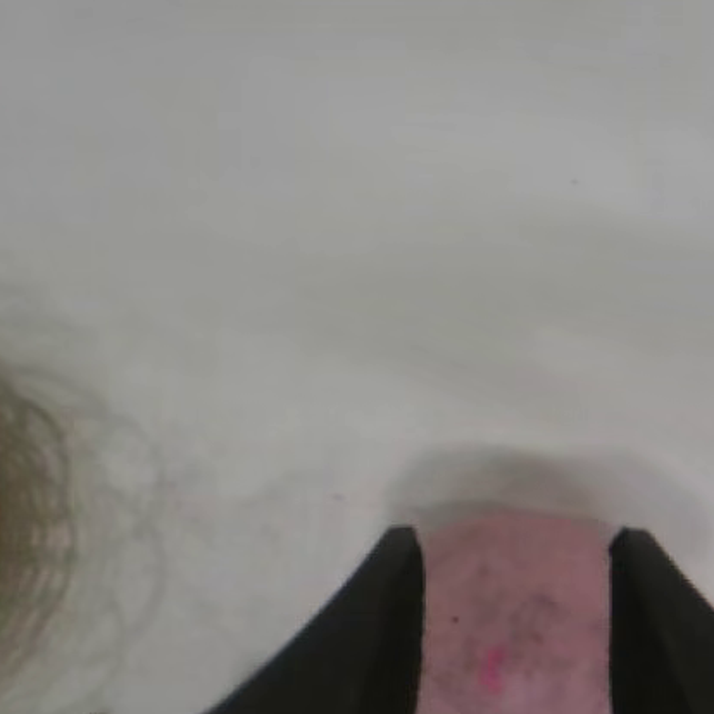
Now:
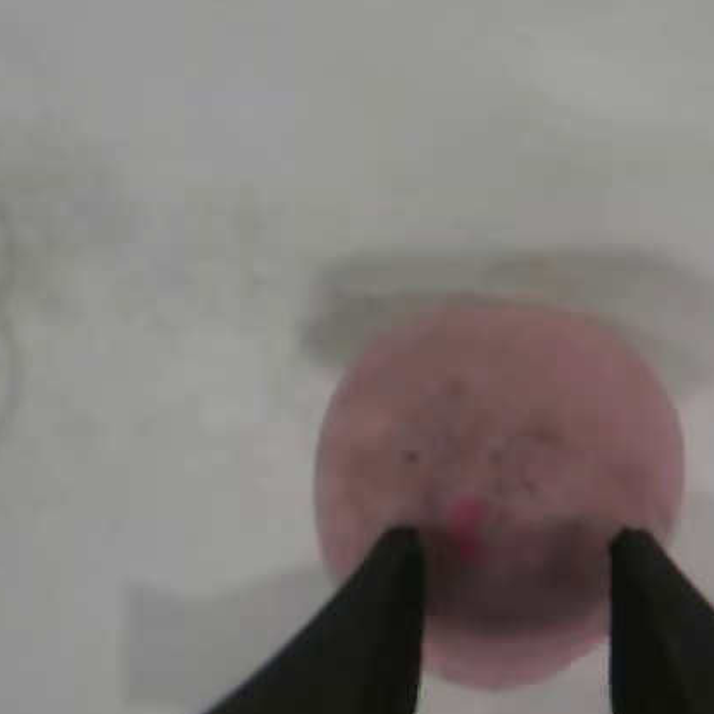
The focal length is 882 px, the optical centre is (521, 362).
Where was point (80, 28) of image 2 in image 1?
[218, 323]
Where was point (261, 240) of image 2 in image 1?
[342, 465]
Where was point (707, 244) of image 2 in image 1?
[665, 455]
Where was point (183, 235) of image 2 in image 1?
[287, 464]
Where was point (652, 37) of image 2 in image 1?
[615, 312]
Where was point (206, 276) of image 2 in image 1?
[302, 493]
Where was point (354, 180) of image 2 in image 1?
[409, 419]
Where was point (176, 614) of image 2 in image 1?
out of view
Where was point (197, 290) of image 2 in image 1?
[296, 503]
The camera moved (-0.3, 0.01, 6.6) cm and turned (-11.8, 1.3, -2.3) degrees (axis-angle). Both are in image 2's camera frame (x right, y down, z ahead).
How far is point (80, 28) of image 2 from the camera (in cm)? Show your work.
Same point in image 1: (218, 323)
Lens distortion: small
With the camera's turn undone = (218, 323) rotated by (11.8, -1.3, 2.3) degrees = (191, 122)
Disparity in x = 191 - 80 = 111 px
Pixels from centre = 191 - 521 = -330 px
Depth = (focal length * move right - pixels from centre * move ahead) / disparity = (882 * (-0.3) - (-330) * 6.6) / 111 = (-264.6 - (-2178)) / 111 = 1913.4 / 111 = 17.2 cm
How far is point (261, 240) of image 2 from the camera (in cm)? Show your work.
Same point in image 1: (342, 465)
Lens distortion: small
With the camera's turn undone = (342, 465) rotated by (11.8, -1.3, 2.3) degrees = (321, 275)
Disparity in x = 321 - 261 = 60 px
Pixels from centre = 321 - 521 = -200 px
Depth = (focal length * move right - pixels from centre * move ahead) / disparity = (882 * (-0.3) - (-200) * 6.6) / 60 = (-264.6 - (-1320)) / 60 = 1055.4 / 60 = 17.6 cm
